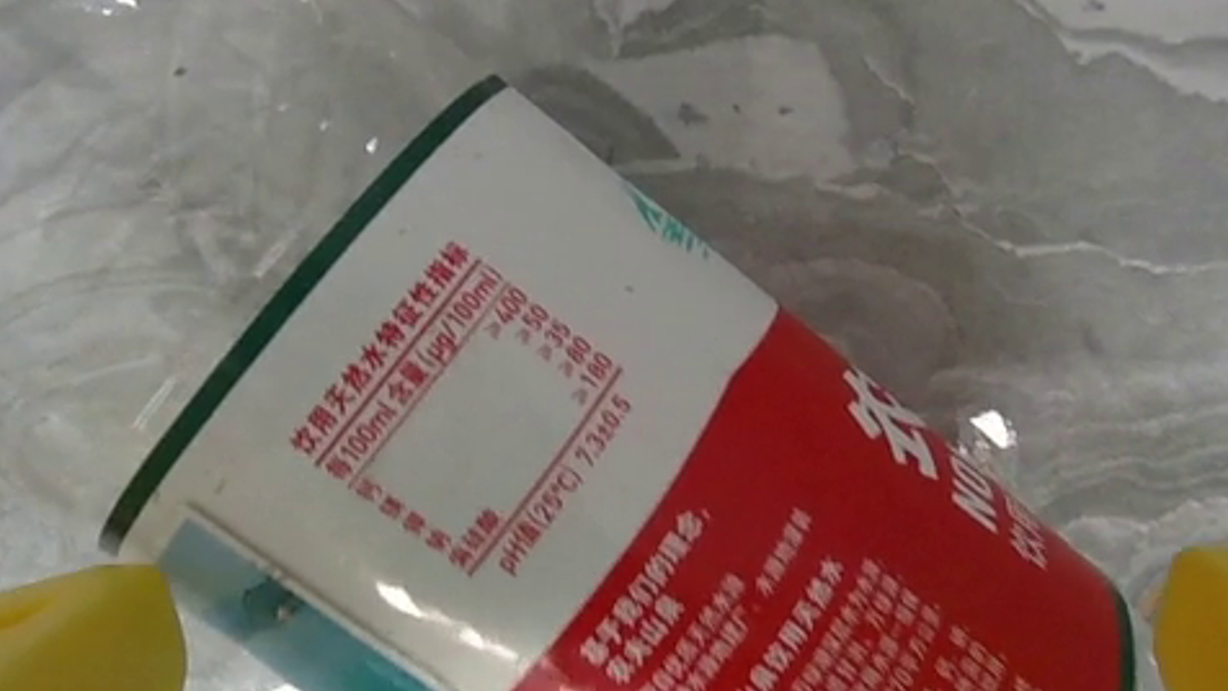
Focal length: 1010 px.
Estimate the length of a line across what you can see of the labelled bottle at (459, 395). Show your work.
Physical size: about 5.5 cm
Edge pixels: (274, 663), (613, 176)
Apparent size = sqrt((613 - 274)^2 + (663 - 176)^2) = 593 px
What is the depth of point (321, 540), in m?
0.09
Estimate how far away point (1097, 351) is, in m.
0.15
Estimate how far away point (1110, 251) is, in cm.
14.3
